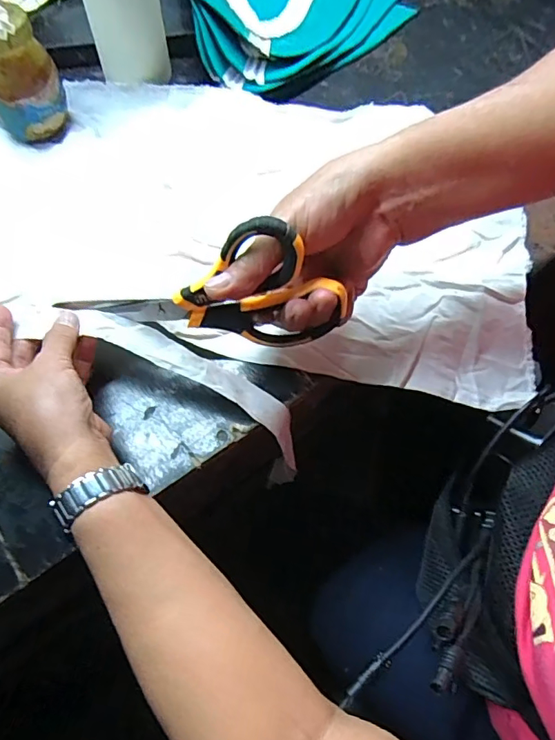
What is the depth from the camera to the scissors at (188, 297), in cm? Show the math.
Edges: (59, 304), (352, 299)
True size parallel to the image plane ~ 18.9 cm
Size in pixels = sqrt((352 - 59)**2 + (304 - 299)**2) = 293 px
Focal length ~ 490 px
Depth = focal length * true size / size in pixels = 490 * 18.9 / 293 = 31.6 cm
